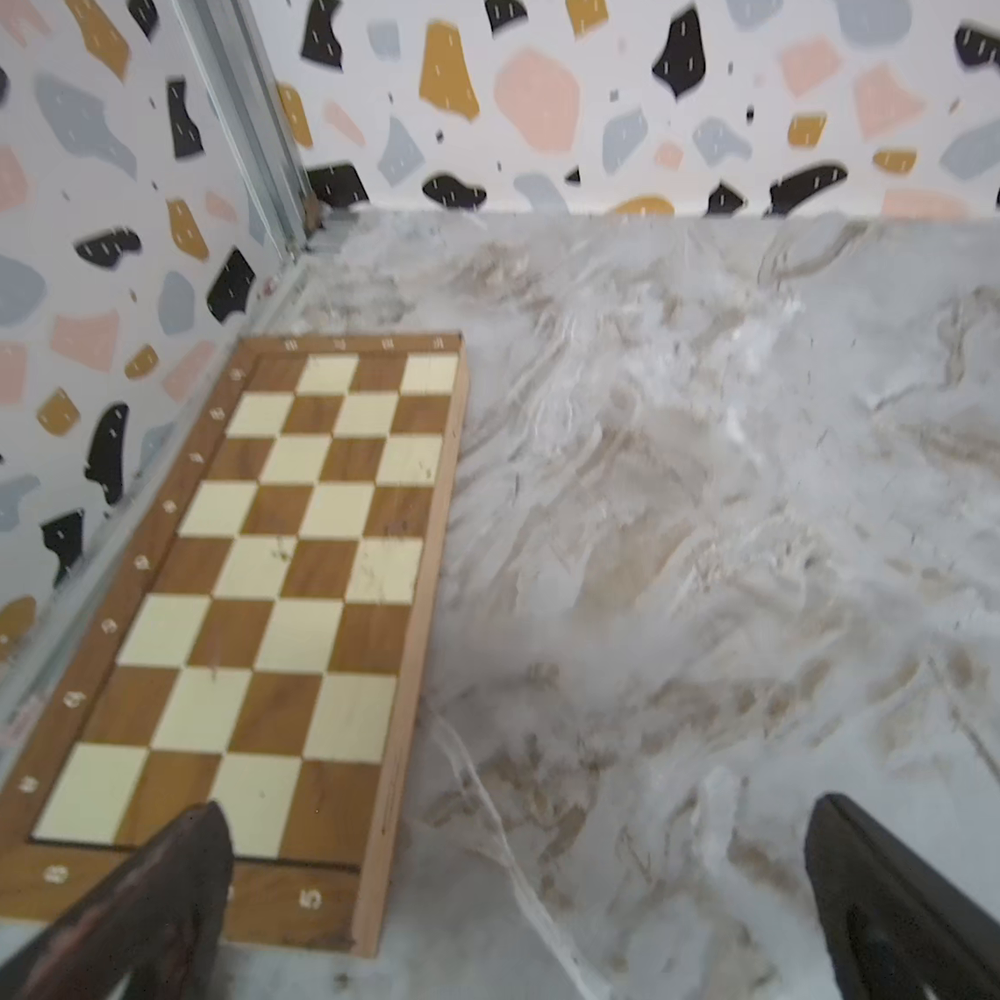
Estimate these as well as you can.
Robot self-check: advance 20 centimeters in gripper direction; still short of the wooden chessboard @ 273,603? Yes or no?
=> no
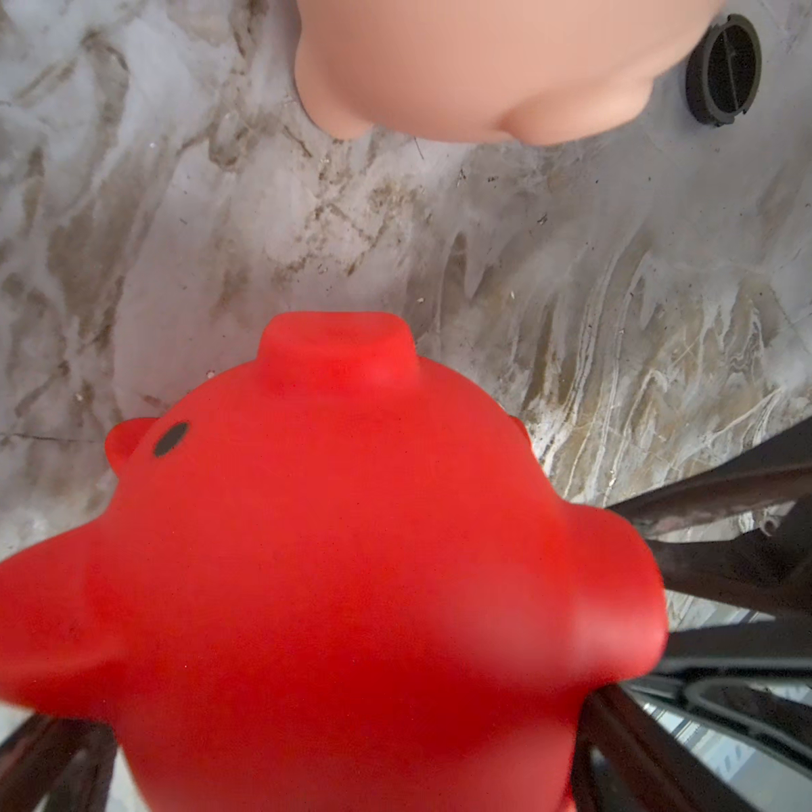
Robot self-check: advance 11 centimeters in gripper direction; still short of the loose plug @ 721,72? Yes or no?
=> yes
